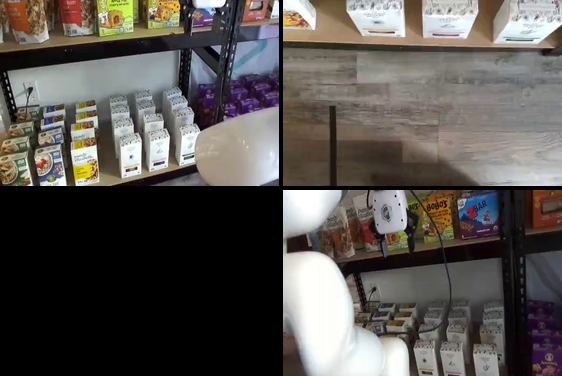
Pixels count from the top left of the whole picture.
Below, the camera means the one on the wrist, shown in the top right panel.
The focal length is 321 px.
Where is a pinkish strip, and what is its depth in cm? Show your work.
Location: (449, 18)
Edges: (422, 19), (475, 19)
Apparent size = 475 - 422 = 53 px
True size ≈ 11.8 cm
Distance from the camera = focal length * true size / apparent size = 321 * 11.8 / 53 = 71.5 cm
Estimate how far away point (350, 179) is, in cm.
96.7
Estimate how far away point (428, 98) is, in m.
0.961
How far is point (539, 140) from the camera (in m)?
0.954
